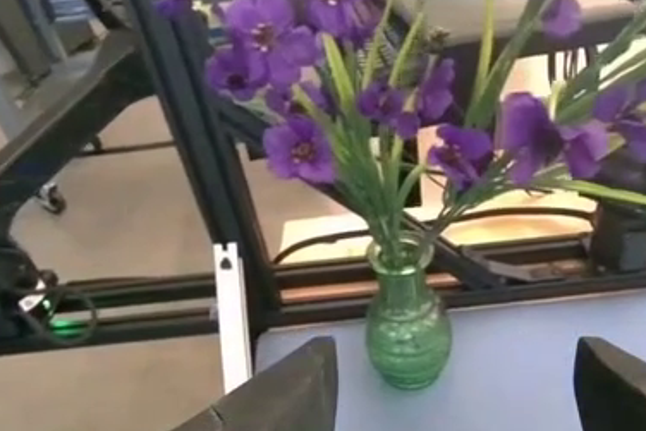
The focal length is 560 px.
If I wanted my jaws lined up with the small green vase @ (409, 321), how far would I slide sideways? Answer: 0.010 meters to the left
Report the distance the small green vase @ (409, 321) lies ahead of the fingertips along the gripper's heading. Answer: Approximately 0.293 meters
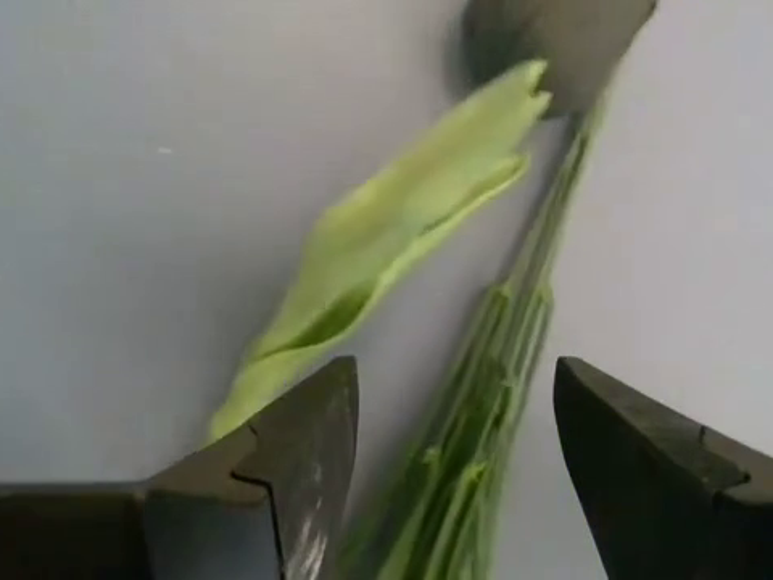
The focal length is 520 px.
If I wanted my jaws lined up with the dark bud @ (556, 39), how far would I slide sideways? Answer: 0.022 meters to the right
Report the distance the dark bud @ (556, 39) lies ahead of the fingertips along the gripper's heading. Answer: Approximately 0.033 meters
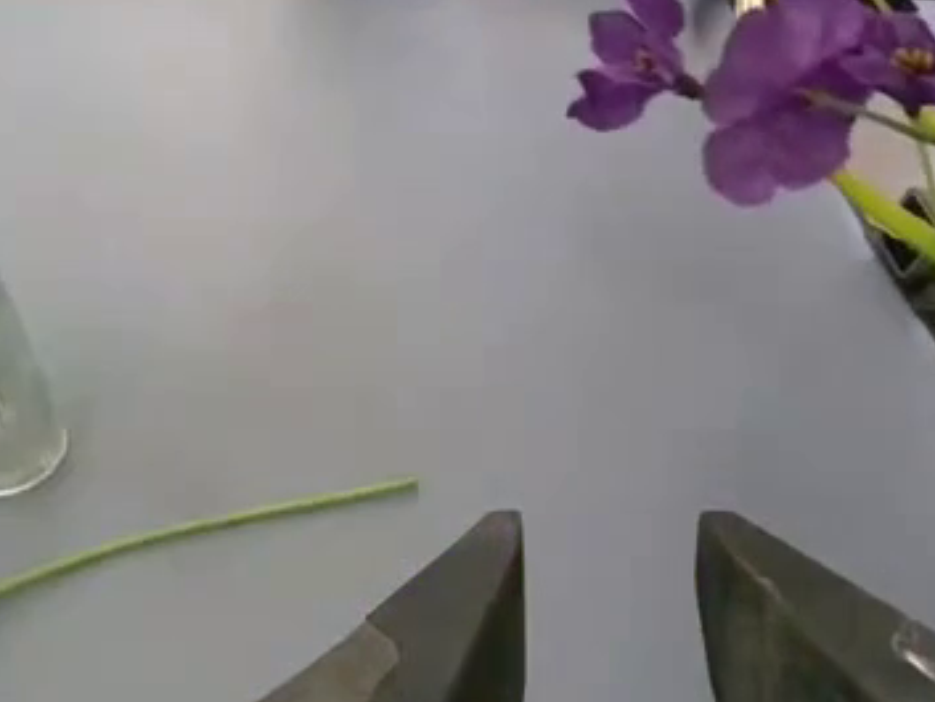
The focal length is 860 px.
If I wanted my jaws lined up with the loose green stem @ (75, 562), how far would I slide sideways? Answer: 0.203 meters to the left
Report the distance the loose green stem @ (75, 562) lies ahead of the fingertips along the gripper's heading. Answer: Approximately 0.216 meters
